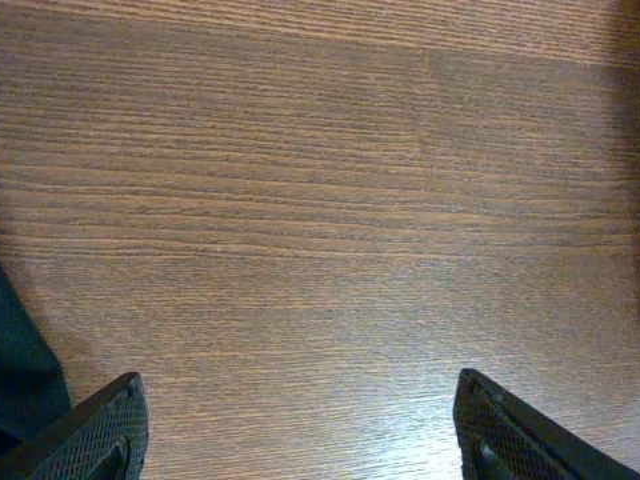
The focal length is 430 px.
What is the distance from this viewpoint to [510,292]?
0.233 m

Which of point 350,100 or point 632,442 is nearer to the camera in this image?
point 350,100

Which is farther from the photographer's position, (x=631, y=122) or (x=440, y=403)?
(x=631, y=122)

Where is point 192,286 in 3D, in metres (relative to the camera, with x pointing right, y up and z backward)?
(-0.058, -0.021, -0.196)

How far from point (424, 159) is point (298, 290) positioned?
9.1 cm

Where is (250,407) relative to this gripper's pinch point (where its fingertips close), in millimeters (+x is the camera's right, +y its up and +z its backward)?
(-29, -45, -108)

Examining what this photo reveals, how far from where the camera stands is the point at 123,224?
0.188 meters

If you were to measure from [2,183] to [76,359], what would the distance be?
0.268ft

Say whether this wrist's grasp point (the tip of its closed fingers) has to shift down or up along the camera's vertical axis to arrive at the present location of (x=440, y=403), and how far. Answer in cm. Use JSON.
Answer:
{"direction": "down", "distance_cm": 5.1}

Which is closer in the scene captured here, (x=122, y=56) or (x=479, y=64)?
(x=122, y=56)

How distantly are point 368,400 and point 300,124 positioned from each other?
14.0cm

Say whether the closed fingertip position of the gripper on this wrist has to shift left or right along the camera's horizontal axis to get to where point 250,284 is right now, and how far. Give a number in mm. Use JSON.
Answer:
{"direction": "left", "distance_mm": 28}

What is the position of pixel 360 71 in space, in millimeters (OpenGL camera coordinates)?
(20, 82, -211)

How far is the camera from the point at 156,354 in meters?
0.193

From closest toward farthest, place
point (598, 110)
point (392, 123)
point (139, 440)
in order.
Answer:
1. point (139, 440)
2. point (392, 123)
3. point (598, 110)

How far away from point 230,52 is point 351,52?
0.058 meters

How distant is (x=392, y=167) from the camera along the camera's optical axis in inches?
8.51

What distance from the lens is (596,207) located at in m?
0.244

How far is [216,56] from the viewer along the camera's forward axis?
195 millimetres

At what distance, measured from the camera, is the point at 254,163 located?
0.201 metres

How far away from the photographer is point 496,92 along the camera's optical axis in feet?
0.748

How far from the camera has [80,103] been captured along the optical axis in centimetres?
18.3

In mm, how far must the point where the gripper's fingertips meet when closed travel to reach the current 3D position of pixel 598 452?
55

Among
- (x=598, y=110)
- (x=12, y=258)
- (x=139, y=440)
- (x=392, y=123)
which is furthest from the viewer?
(x=598, y=110)

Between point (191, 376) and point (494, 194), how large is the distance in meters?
0.177

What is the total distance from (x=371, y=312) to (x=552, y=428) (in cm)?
14.9

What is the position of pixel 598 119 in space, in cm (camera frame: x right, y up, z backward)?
(15.3, 6.7, -24.3)
